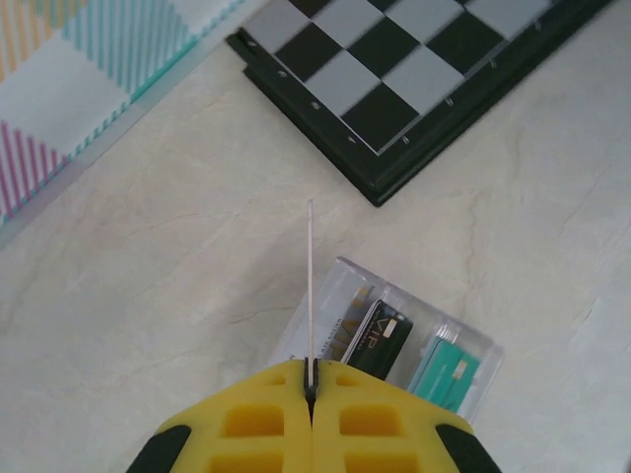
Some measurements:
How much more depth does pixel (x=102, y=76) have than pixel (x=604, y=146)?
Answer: 7.4 cm
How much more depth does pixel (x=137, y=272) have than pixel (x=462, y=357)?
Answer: 9.4 cm
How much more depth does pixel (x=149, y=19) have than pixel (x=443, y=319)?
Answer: 9.2 cm
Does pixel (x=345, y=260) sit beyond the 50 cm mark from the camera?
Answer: No
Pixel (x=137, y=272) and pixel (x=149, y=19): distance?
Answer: 22.3 cm
